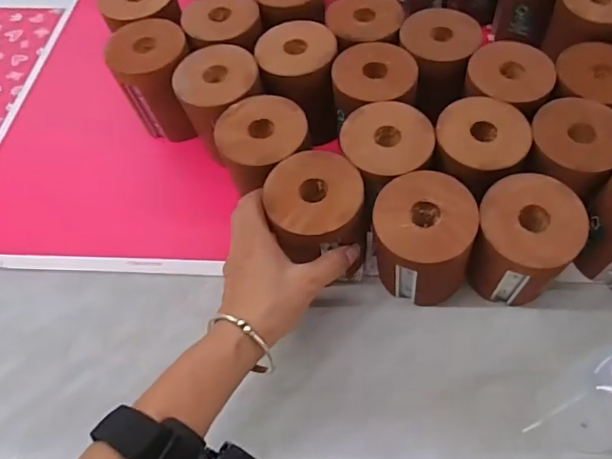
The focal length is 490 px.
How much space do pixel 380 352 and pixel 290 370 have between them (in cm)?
7.7

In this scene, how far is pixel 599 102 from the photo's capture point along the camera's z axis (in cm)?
38.9

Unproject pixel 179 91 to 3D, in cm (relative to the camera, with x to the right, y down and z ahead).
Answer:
(-11.2, -12.7, 46.6)

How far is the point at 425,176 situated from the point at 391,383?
0.577 feet

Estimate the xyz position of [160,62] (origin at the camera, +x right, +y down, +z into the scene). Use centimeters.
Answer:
(-13.6, -16.1, 48.9)

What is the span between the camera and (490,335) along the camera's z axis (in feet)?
1.34

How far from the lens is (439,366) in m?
0.41

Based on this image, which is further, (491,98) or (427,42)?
(427,42)

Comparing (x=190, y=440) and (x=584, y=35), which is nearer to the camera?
(x=190, y=440)

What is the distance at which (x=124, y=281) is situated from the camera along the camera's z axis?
478 mm

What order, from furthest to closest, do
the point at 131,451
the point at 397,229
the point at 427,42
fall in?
the point at 427,42 → the point at 397,229 → the point at 131,451

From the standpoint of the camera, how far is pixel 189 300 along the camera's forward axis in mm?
461

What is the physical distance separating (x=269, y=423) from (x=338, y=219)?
167mm

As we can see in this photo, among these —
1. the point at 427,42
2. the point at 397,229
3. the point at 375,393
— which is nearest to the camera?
the point at 397,229

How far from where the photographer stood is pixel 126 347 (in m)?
0.46

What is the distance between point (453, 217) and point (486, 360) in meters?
0.14

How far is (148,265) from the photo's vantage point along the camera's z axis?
0.49 metres

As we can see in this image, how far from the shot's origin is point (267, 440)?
14.97 inches

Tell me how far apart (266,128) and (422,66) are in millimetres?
161

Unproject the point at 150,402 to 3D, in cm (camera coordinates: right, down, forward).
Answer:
(-8.9, 10.2, 30.3)

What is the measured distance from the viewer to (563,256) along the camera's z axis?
33.0 cm

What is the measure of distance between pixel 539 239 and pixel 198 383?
0.832 feet

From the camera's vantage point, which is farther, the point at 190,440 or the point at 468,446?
the point at 468,446
